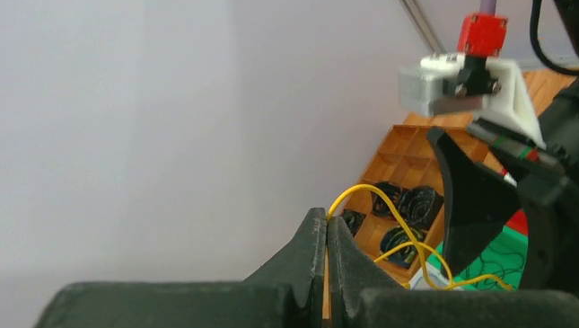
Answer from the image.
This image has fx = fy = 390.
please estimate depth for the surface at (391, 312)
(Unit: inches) That's 1.3 in.
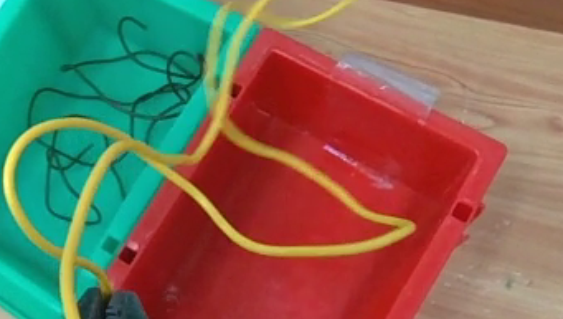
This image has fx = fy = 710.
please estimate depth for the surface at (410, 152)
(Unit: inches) That's 14.0 in.
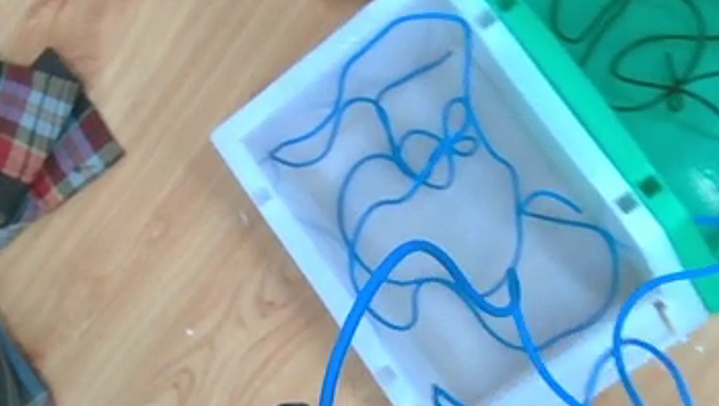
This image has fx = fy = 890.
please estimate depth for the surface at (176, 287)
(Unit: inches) That's 17.9 in.
